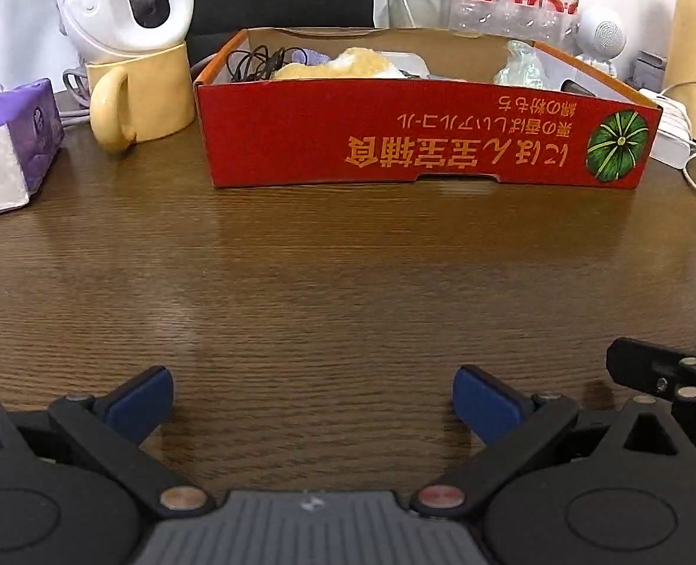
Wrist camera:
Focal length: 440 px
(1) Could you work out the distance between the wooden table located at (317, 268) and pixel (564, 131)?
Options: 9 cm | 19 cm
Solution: 19 cm
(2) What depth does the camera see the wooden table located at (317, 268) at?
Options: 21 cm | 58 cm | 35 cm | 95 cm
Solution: 21 cm
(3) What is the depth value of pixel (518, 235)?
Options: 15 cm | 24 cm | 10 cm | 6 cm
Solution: 24 cm
